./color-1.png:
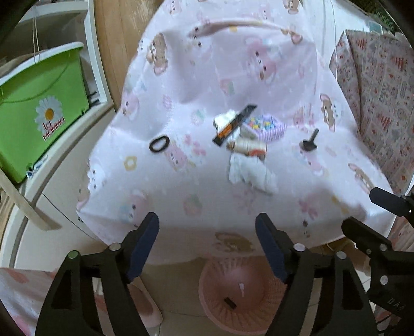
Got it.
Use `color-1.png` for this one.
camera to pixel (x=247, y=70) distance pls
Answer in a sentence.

I'd estimate 23.5 cm.

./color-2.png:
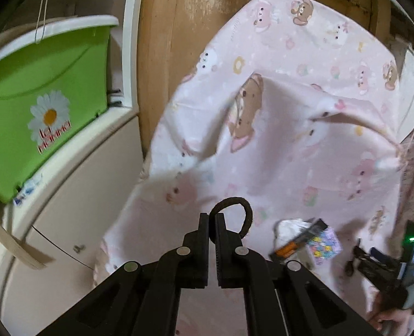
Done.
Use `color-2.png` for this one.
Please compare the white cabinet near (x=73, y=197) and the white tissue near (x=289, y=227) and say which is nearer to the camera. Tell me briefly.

The white tissue, I think.

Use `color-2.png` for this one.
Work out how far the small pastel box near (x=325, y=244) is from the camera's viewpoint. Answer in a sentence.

It's about 19.5 cm away.

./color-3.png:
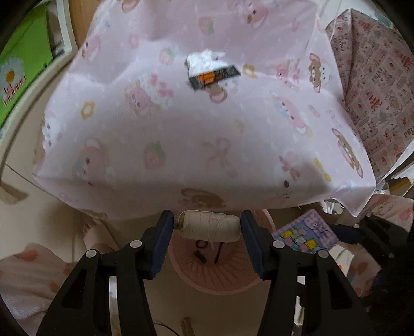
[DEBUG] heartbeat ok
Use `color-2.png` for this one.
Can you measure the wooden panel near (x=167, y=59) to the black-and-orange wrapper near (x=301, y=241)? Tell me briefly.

approx 62.8 cm

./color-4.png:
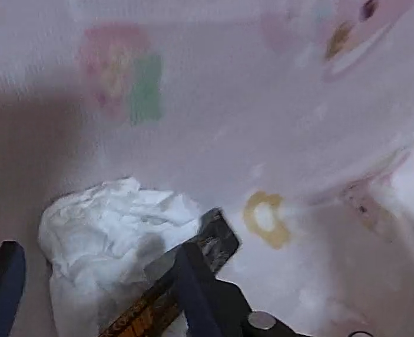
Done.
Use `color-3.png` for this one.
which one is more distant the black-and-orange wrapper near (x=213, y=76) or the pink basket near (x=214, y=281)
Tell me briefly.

The pink basket, by depth.

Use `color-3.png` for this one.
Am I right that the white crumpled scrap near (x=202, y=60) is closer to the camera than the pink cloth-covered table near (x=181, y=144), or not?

no

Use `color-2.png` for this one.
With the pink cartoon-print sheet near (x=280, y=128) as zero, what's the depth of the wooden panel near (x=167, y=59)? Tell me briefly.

Close to 33.0 cm.

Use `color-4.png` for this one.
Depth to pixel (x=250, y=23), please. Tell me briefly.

About 9.5 cm from the camera.

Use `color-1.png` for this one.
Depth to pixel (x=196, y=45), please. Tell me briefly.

Estimated at 21.3 cm.

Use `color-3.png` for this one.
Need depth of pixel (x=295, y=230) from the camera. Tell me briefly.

Looks like 13.0 cm.

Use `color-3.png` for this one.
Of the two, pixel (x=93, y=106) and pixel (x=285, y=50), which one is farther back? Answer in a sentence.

I'd go with pixel (x=285, y=50).

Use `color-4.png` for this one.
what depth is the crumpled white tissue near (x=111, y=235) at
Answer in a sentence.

That's 12.5 cm.

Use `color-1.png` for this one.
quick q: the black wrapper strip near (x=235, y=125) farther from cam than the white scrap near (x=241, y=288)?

no

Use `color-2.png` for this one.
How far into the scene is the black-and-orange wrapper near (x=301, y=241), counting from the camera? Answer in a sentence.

I'd estimate 20.1 cm.

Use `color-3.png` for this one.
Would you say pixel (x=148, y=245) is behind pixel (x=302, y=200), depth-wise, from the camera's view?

no

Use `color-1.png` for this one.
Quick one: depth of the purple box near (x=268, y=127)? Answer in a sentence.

That's 24.6 cm.

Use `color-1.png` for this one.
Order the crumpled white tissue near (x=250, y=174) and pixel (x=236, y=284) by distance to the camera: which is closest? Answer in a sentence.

The crumpled white tissue near (x=250, y=174) is nearer the lens.

